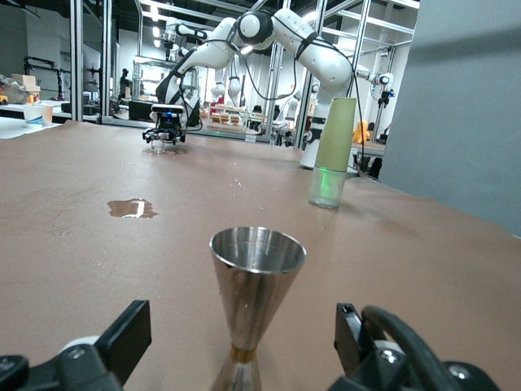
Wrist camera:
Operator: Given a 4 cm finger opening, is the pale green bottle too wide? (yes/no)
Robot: Yes.
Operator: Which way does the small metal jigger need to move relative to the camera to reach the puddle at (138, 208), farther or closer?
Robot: farther
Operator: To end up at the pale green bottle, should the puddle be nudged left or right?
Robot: right
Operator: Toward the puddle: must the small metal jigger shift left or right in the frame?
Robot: left
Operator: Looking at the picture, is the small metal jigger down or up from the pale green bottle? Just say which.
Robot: down
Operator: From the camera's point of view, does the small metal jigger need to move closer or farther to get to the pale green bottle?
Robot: farther
